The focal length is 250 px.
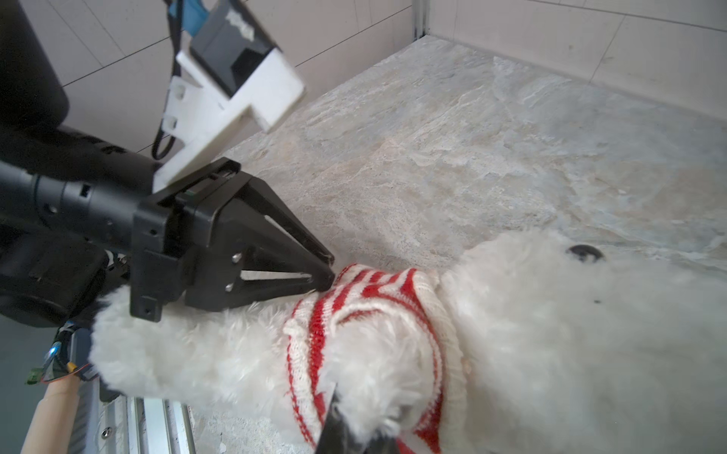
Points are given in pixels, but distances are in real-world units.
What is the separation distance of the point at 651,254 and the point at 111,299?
46.9 centimetres

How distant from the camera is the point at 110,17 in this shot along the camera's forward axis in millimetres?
392

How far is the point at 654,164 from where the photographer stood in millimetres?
314

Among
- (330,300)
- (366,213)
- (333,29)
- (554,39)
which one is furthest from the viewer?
(333,29)

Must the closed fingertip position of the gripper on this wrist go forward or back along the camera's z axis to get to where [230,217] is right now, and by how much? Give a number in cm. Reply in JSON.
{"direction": "forward", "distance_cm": 3.2}

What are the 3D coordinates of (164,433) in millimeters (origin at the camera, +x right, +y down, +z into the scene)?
(-192, 183, 263)

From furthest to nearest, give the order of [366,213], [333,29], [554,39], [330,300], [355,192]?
[333,29], [554,39], [355,192], [366,213], [330,300]

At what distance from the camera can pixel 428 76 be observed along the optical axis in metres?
0.52

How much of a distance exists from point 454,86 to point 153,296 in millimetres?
550

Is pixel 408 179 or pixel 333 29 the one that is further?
pixel 333 29

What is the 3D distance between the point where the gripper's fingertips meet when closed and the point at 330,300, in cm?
4.9

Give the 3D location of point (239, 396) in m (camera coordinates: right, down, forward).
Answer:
(-0.061, 0.078, 0.141)

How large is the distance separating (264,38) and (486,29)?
63.1 centimetres

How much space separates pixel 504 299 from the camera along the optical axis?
0.11m

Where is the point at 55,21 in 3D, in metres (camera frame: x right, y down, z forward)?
(-0.420, -0.300, 0.367)

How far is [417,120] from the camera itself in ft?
1.48

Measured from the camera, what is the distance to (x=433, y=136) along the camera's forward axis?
420 millimetres

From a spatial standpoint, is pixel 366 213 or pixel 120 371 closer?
pixel 120 371

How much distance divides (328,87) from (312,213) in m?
0.40

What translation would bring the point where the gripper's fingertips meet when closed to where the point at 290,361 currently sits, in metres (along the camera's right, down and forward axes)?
(-0.029, 0.005, 0.034)

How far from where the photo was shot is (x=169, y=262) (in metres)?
0.12

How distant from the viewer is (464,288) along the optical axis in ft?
0.41

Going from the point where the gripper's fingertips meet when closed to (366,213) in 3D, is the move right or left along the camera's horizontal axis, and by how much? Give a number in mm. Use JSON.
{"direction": "right", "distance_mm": 23}

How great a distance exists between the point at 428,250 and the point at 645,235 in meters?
0.22

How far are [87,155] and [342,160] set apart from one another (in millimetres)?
340

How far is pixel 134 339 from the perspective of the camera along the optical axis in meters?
0.14
